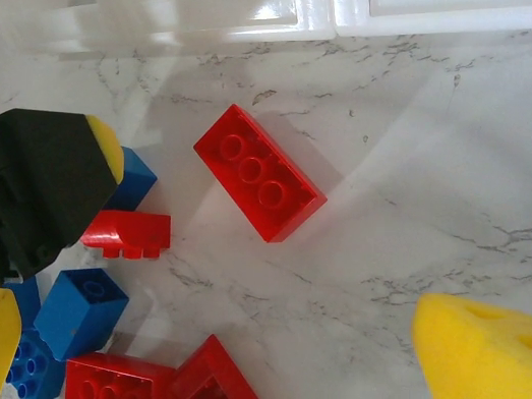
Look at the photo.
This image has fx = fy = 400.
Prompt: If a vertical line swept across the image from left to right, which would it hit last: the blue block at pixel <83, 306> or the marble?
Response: the marble

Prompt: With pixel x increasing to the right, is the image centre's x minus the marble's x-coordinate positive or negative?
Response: negative

